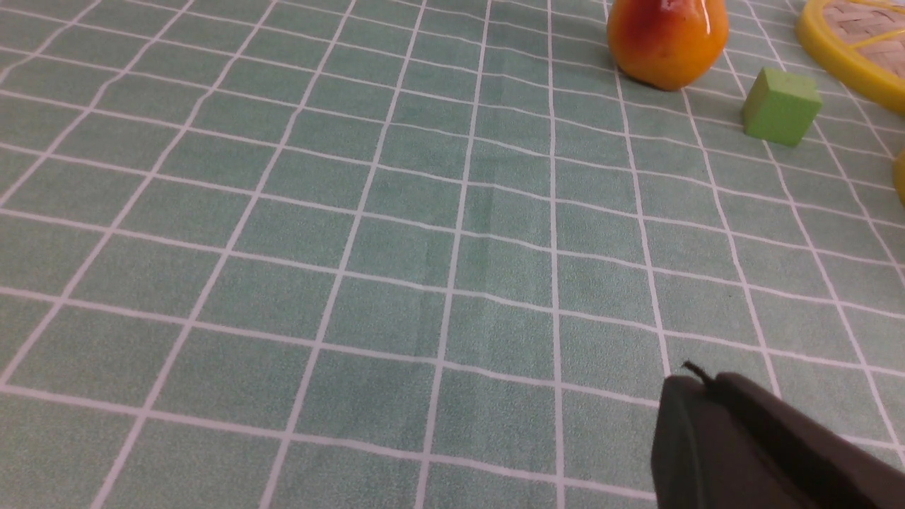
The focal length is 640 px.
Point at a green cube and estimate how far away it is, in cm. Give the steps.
Location: (781, 106)
Endpoints: (772, 142), (791, 72)
Apparent size = √((791 - 772)² + (142 - 72)²) = 73 px
Actual size ≈ 4.5 cm
Distance from the camera = focal length · actual size / apparent size = 640 · 4.5 / 73 = 39.5 cm
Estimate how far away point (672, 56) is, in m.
0.402
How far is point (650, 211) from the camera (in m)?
0.336
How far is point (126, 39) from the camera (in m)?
0.359
